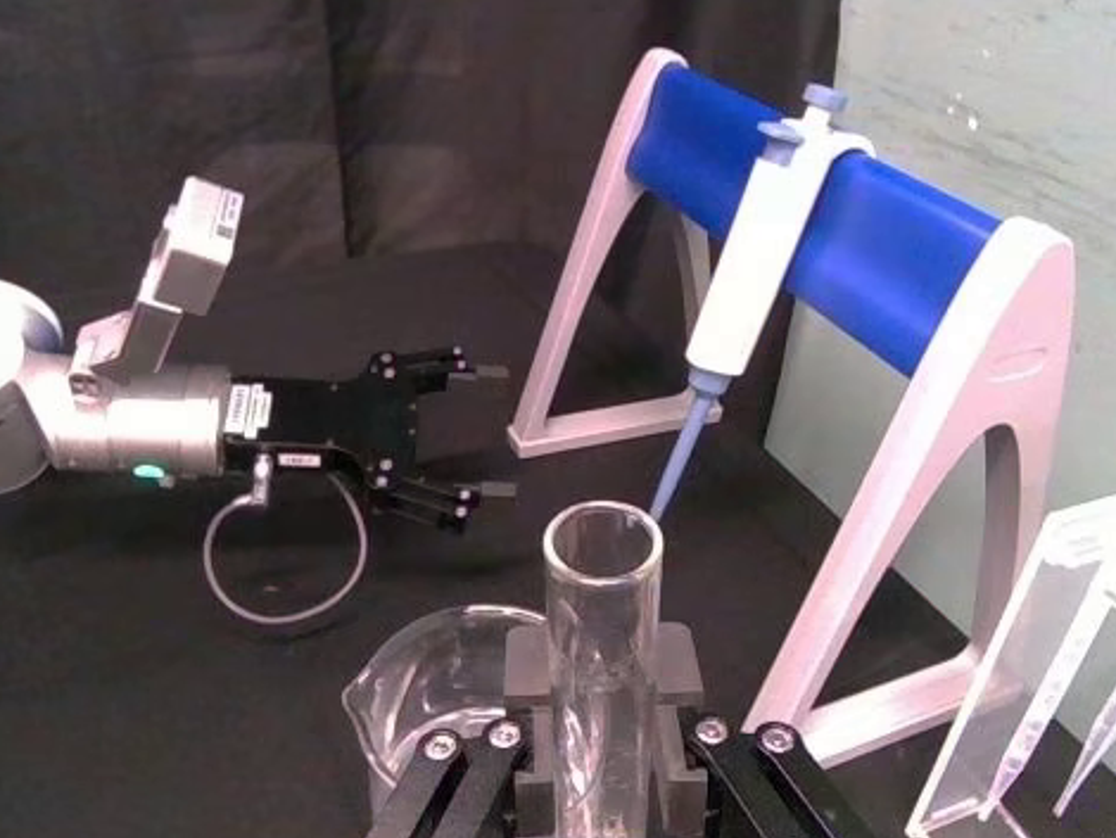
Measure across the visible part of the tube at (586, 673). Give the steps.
True size ~ 1.5 cm
Edge pixels: (549, 673), (654, 673)
Apparent size = 654 - 549 = 105 px
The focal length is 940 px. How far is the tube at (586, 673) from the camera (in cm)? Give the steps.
Depth = focal length * true size / apparent size = 940 * 1.5 / 105 = 13.4 cm
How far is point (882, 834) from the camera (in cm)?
42.3
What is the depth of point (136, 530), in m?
0.563
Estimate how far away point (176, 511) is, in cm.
58.0
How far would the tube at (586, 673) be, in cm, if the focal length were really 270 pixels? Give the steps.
Depth = focal length * true size / apparent size = 270 * 1.5 / 105 = 3.9 cm
